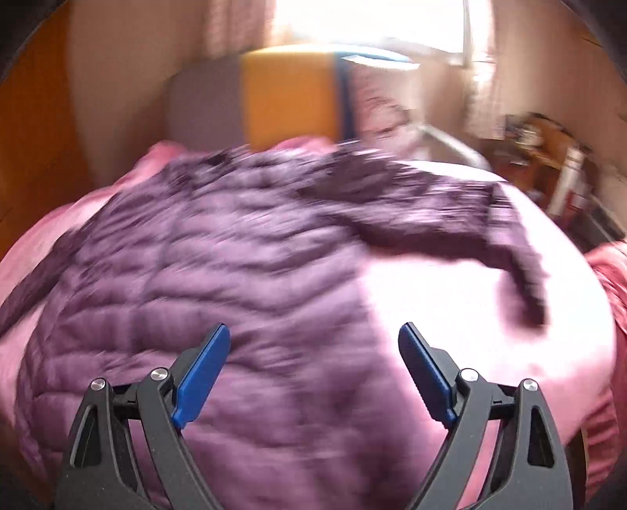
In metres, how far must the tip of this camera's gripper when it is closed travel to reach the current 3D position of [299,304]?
0.046

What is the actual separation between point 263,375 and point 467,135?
1.870 metres

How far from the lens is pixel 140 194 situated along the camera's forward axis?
12.44 inches

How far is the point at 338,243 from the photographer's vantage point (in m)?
0.222

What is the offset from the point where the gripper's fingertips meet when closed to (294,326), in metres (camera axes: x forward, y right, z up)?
(0.030, -0.014, -0.006)

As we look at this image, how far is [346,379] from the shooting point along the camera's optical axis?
0.422 feet

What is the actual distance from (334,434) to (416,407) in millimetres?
51

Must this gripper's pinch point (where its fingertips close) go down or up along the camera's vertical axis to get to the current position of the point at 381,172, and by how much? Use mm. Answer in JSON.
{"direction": "up", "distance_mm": 150}

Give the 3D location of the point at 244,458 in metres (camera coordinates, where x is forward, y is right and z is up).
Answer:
(0.092, -0.037, -0.103)

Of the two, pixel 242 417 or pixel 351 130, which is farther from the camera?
pixel 351 130

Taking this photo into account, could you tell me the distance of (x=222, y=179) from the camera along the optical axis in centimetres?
33.8

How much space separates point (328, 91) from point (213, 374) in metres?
1.068

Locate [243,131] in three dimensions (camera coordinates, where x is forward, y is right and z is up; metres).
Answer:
(0.855, -0.286, 0.535)

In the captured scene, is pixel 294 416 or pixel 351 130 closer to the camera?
pixel 294 416

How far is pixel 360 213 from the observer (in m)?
0.249

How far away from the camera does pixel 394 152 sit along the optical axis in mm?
882

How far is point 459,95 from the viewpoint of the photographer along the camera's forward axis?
1090 millimetres

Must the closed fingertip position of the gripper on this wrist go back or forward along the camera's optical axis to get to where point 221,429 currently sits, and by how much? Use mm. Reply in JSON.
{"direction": "back", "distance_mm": 30}

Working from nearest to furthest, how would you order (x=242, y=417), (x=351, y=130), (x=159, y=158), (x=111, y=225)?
(x=242, y=417), (x=111, y=225), (x=159, y=158), (x=351, y=130)

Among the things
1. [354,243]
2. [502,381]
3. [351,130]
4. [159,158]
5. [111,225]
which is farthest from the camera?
[351,130]

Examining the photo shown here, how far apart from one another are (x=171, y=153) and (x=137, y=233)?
31.03 inches

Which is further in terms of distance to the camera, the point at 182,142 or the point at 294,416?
the point at 182,142

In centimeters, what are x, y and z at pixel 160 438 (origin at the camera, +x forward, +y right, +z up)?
(3.9, -3.9, -4.4)

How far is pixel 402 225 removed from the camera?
235 mm

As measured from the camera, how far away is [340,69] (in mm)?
759

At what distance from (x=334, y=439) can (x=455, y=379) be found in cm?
7.3

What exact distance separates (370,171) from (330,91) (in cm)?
81.9
